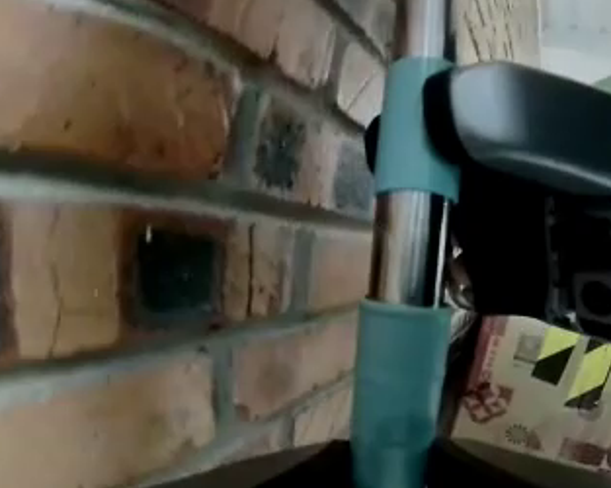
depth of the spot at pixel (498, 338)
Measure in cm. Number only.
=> 39.1
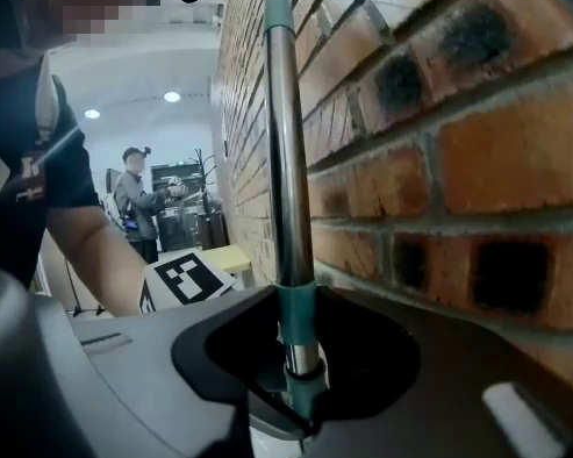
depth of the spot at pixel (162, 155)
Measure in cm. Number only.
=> 388.6
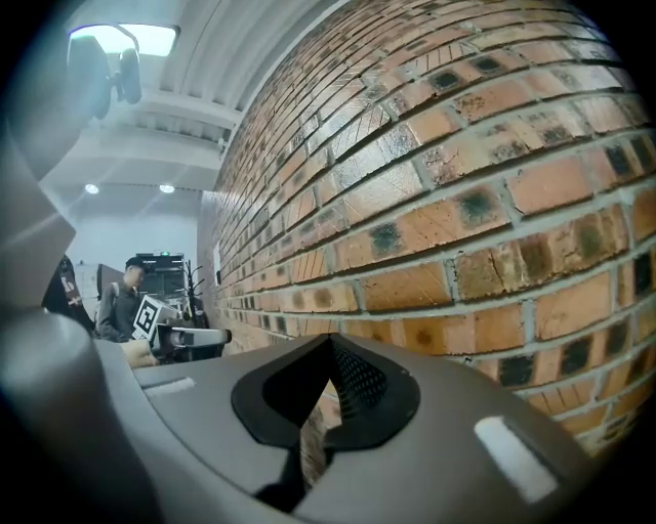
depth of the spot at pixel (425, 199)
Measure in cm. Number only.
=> 15.2
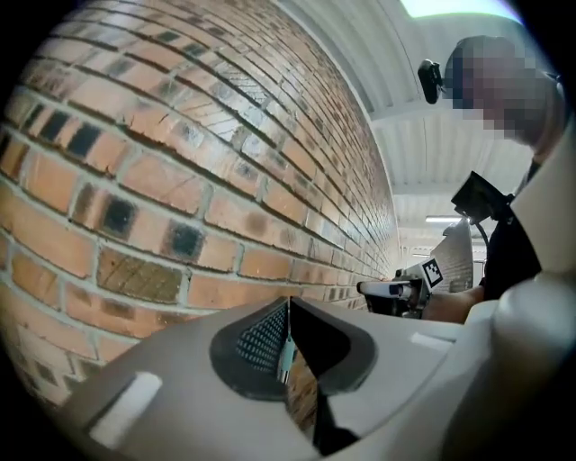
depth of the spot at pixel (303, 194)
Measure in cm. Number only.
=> 31.0
